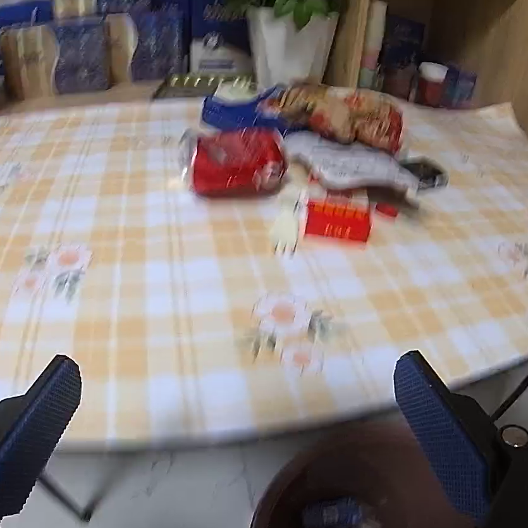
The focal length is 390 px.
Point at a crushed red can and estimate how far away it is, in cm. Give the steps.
Pixel: (245, 161)
Edges: (190, 167), (285, 158)
Size in pixels = √((285 - 190)² + (167 - 158)²) = 95 px
True size ≈ 9.2 cm
Depth = focal length · true size / size in pixels = 390 · 9.2 / 95 = 37.8 cm
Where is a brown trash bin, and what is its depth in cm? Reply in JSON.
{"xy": [375, 464], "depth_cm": 38.6}
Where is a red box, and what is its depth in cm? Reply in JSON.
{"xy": [340, 221], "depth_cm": 32.6}
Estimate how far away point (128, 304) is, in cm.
26.2
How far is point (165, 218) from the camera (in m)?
0.345
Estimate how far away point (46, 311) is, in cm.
25.0
